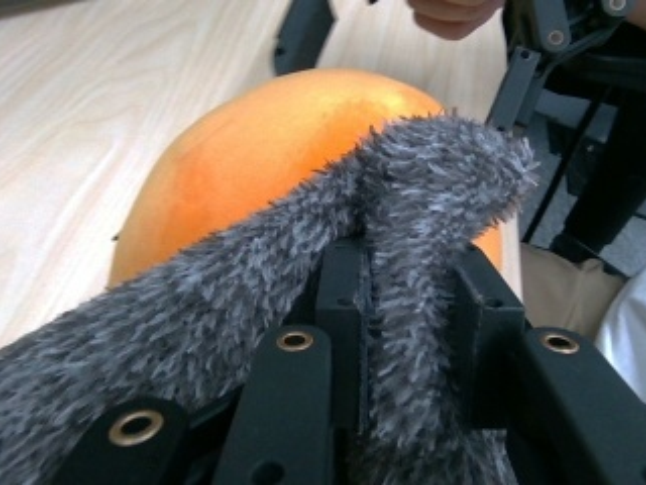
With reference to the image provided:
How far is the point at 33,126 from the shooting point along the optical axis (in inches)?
9.34

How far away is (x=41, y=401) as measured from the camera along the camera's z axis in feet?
0.241

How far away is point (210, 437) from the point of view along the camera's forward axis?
66 mm

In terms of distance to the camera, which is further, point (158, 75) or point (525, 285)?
point (525, 285)

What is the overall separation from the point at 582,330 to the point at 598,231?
0.194m

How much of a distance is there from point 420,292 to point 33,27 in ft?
1.013

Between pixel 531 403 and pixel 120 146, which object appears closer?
pixel 531 403

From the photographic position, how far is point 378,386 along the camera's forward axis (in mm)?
76

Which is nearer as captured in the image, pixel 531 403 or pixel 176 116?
pixel 531 403

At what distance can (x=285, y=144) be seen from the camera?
0.429 feet

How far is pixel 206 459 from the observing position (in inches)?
2.52

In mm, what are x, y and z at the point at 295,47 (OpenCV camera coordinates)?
(-9, -69, 156)

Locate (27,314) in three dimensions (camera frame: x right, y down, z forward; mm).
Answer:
(-117, 29, 184)

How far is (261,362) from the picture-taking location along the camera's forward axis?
0.065 metres

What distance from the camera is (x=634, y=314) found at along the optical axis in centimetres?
29.5

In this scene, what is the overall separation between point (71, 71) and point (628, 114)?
0.440 metres

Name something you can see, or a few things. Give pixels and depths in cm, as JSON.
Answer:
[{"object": "wooden table", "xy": [43, 130], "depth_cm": 23.7}, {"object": "orange fruit", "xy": [267, 152], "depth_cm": 13.0}]

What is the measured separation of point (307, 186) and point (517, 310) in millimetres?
53
